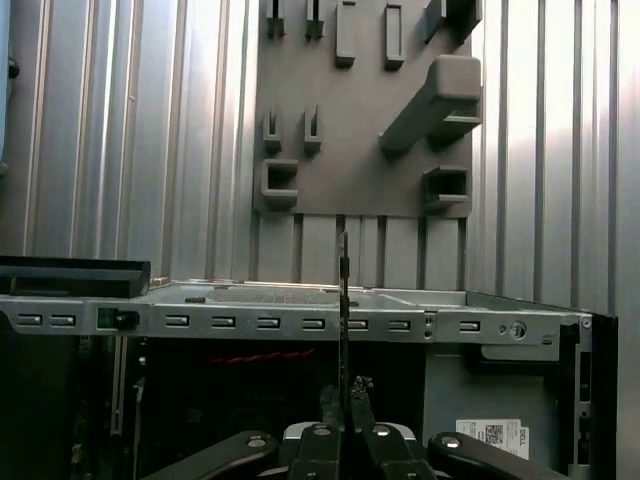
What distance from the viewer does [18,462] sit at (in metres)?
0.317

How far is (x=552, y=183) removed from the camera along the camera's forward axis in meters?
0.391

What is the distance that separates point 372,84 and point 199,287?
243 millimetres

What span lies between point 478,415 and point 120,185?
0.336 meters

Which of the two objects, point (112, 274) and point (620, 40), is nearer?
point (112, 274)

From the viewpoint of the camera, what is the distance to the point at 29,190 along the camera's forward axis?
349mm

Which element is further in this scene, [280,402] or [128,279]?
[280,402]

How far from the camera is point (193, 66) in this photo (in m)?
0.366

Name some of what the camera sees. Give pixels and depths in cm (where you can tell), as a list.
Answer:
- ram (342, 301)
- case wall (301, 322): 19.6 cm

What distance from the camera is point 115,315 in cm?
18.9

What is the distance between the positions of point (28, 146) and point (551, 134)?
0.495 meters

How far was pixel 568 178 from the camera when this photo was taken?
1.287 ft

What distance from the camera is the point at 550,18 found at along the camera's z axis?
0.400 metres

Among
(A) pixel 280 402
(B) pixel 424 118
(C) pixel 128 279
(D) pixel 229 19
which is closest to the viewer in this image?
(C) pixel 128 279

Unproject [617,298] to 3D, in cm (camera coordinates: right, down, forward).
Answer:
(29.8, 5.3, 39.0)

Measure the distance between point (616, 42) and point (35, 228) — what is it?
59.4 centimetres

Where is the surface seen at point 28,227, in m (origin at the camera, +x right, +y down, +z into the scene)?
(-0.257, -0.016, 0.347)

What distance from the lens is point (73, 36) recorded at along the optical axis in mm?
357
